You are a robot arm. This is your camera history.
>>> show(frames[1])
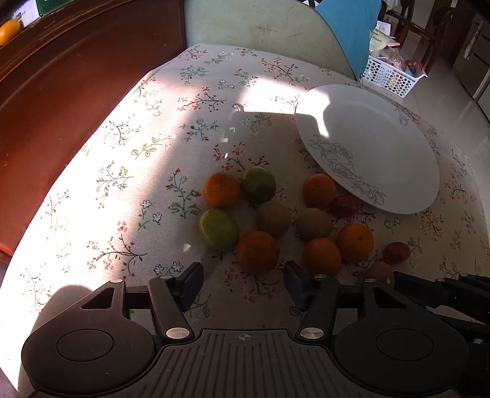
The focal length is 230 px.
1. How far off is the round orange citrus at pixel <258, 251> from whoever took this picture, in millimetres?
156mm.
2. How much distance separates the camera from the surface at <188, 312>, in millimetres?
154mm.
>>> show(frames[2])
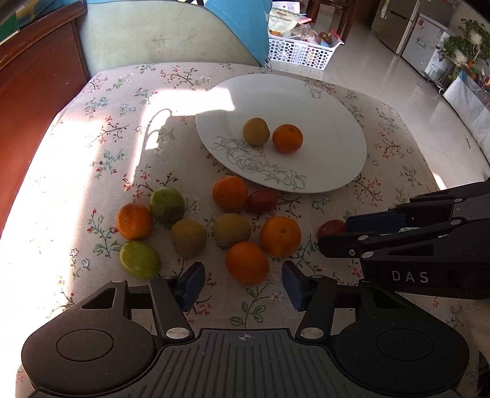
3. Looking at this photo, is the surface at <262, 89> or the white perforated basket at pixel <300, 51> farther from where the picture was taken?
The white perforated basket at pixel <300, 51>.
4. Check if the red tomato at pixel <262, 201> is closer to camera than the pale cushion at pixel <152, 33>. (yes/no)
Yes.
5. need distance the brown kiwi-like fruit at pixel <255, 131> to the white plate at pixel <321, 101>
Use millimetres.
139mm.
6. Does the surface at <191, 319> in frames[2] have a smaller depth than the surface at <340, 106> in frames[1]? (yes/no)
Yes.
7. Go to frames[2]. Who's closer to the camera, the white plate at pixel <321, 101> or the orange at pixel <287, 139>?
The orange.
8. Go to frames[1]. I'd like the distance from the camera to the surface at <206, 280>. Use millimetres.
167mm.
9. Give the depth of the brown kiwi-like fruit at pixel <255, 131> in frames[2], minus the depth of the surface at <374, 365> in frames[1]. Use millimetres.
172mm.
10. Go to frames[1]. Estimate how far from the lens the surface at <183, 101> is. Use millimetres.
259mm.
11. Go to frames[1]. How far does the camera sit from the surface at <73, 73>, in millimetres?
166mm.
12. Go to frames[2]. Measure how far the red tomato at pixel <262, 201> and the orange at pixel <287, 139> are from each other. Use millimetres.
73mm.
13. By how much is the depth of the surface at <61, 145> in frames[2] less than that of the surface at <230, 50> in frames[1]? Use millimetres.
101mm.
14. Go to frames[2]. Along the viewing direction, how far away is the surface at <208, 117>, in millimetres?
236mm.
